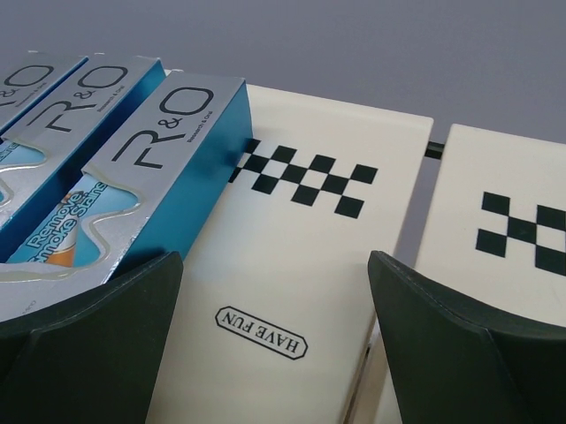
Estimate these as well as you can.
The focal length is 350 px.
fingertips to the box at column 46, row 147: 117mm.
